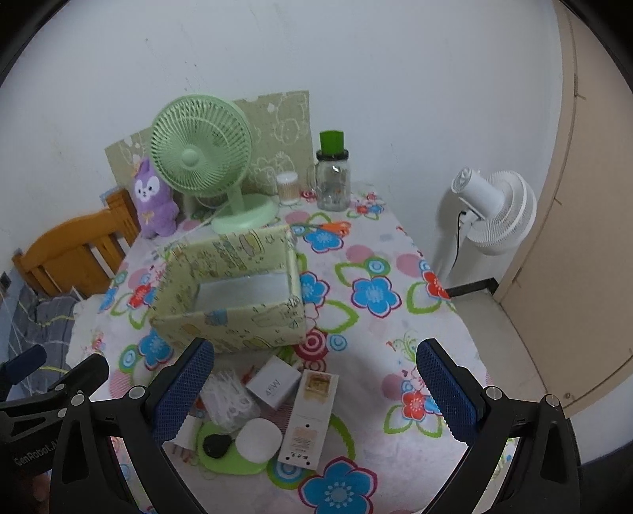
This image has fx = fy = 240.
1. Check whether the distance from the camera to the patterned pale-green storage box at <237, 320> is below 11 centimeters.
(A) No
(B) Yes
(A) No
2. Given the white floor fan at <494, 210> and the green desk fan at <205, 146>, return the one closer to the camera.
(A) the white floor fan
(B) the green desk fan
(B) the green desk fan
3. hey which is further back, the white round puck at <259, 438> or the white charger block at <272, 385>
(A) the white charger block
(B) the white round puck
(A) the white charger block
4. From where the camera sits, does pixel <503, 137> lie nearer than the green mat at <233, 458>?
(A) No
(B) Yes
(A) No
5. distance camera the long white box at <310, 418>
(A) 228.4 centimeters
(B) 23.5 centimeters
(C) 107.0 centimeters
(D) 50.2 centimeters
(B) 23.5 centimeters
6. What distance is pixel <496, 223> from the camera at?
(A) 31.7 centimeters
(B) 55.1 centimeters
(B) 55.1 centimeters
